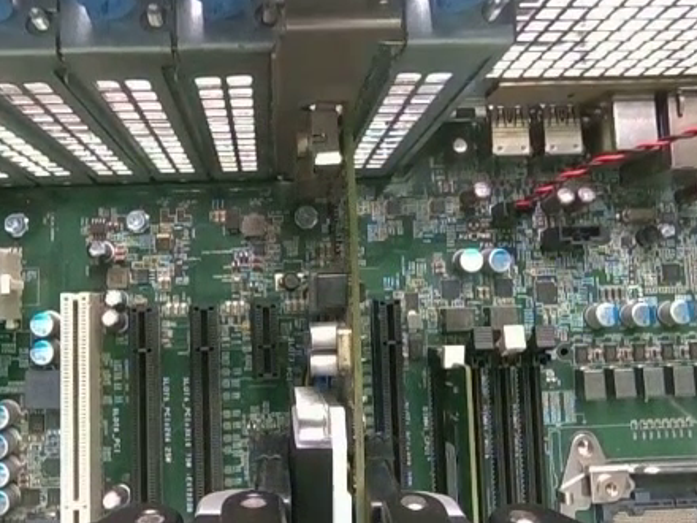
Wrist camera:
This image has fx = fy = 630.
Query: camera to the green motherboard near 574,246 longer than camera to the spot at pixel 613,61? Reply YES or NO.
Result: YES
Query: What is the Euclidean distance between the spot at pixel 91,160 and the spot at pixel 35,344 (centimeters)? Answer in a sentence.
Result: From the spot at pixel 91,160 to the spot at pixel 35,344 it is 6.5 centimetres.
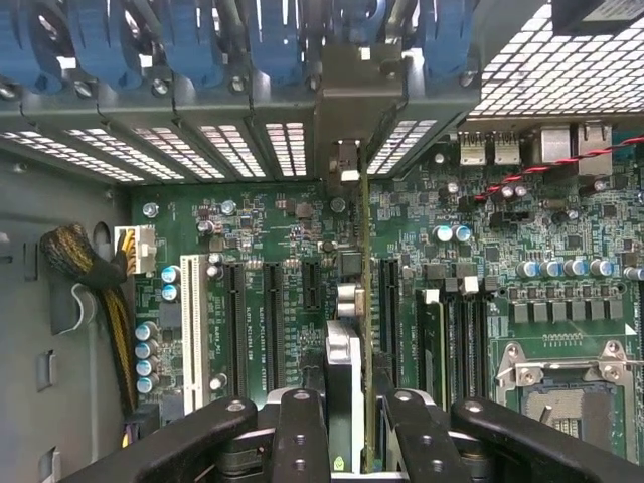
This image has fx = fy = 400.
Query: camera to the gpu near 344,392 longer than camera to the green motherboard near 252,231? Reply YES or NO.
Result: NO
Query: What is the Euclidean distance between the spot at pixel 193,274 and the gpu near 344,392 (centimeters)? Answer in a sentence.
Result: From the spot at pixel 193,274 to the gpu near 344,392 it is 10.6 centimetres.
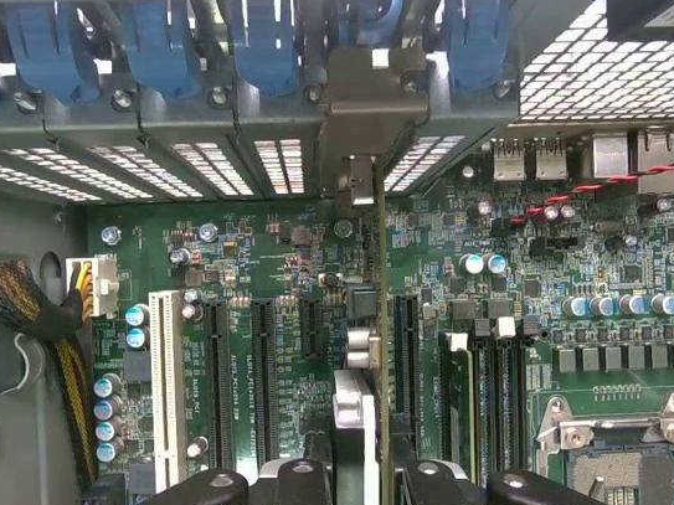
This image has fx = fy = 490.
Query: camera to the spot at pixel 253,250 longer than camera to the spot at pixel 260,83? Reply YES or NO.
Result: YES
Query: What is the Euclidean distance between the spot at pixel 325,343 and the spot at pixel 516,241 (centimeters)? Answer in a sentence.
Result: From the spot at pixel 325,343 to the spot at pixel 516,241 it is 9.6 centimetres.
